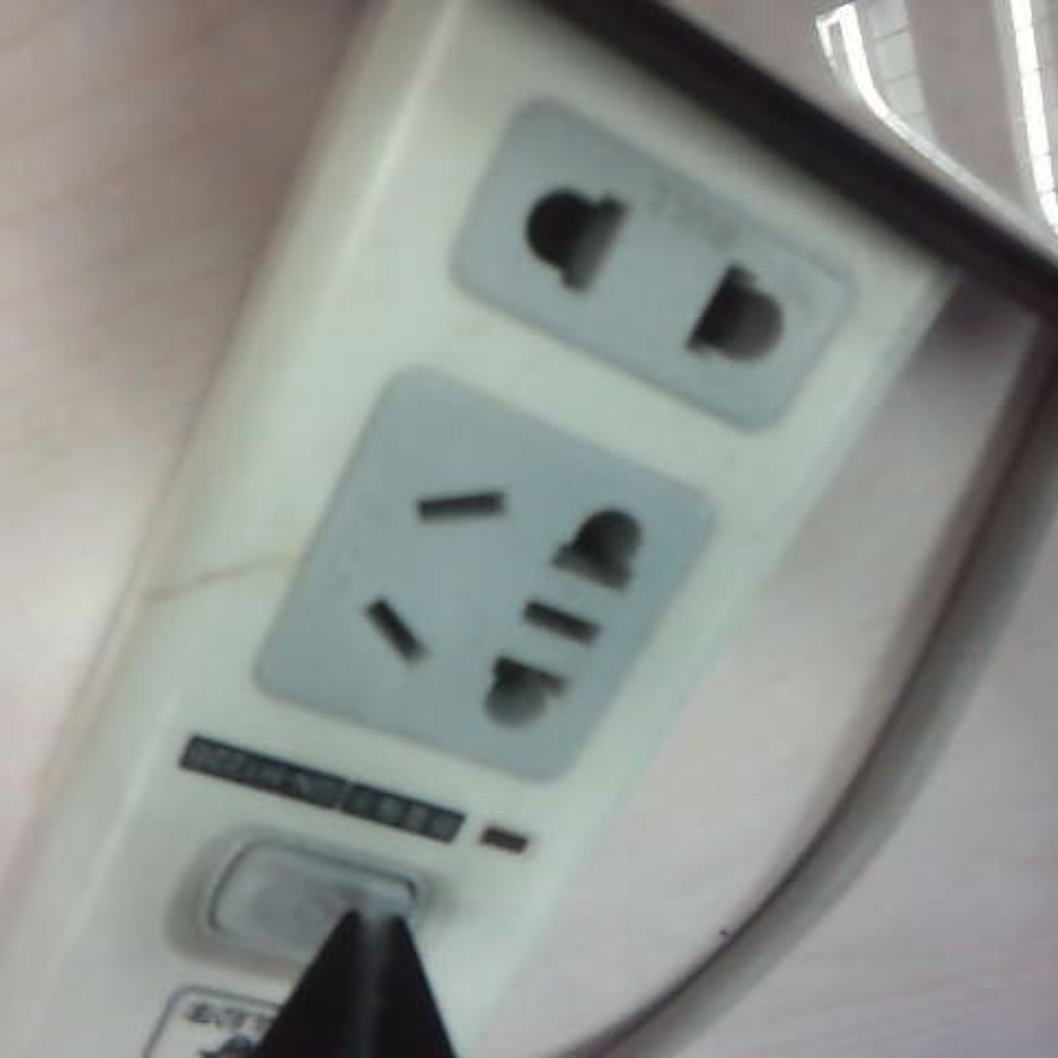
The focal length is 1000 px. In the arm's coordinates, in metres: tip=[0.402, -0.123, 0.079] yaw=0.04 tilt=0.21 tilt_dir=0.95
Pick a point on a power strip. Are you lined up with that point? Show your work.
Power strip: pixel (563, 353)
Spot straight below the gripper: (369, 870)
Gap right in the image ≈ 0.017 m
Gap up in the image ≈ 0.053 m
Image right, in the arm's axes = (cos(yaw), sin(yaw)) = (cos(0.04), sin(0.04)) = (0.999, 0.040)
Image up, in the arm's axes = (-sin(yaw), cos(yaw)) = (-0.040, 0.999)
Move = gap right × image right + gap up × image up = 0.017 × (0.999, 0.040) + 0.053 × (-0.040, 0.999) = (0.015, 0.054) m
Target = tip + move = (0.402, -0.123) + (0.015, 0.054) = (0.417, -0.069) m
Length of the move = √(0.015² + 0.054²) = 0.056 m
Lined up (within 0.02 m)? 0.056 ≥ 0.02, so no
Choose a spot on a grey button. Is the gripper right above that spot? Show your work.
Grey button: pixel (283, 893)
Spot straight below the gripper: (369, 870)
Gap right in the image ≈ -0.009 m
Gap up in the image ≈ -0.003 m
Image right, in the arm's axes = (cos(yaw), sin(yaw)) = (cos(0.04), sin(0.04)) = (0.999, 0.040)
Image up, in the arm's axes = (-sin(yaw), cos(yaw)) = (-0.040, 0.999)
Move = gap right × image right + gap up × image up = -0.009 × (0.999, 0.040) + (-0.003) × (-0.040, 0.999) = (-0.009, -0.003) m
Target = tip + move = (0.402, -0.123) + (-0.009, -0.003) = (0.393, -0.126) m
Length of the move = √((-0.009)² + (-0.003)²) = 0.009 m
Lined up (within 0.02 m)? 0.009 < 0.02, so yes
